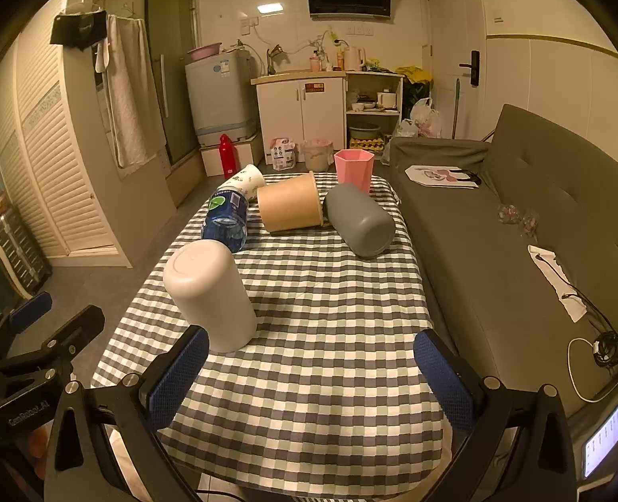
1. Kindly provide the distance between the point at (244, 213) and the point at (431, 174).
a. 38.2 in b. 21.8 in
a
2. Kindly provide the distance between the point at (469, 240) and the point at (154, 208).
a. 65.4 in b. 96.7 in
a
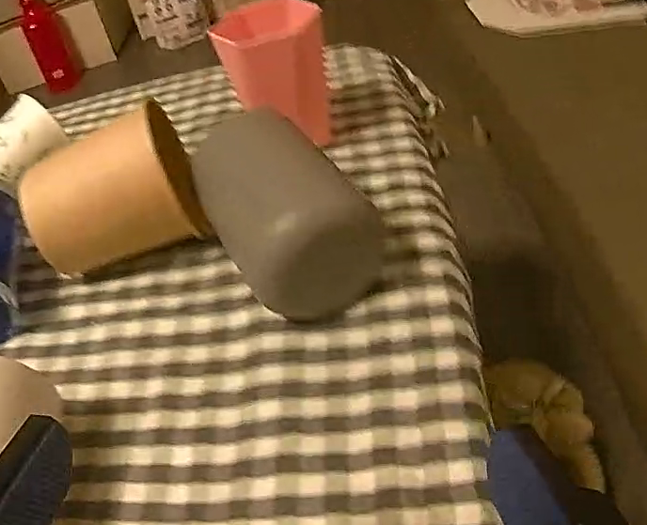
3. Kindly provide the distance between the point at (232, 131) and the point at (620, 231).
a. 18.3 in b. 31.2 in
a
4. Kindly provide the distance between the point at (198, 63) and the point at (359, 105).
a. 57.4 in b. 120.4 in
a
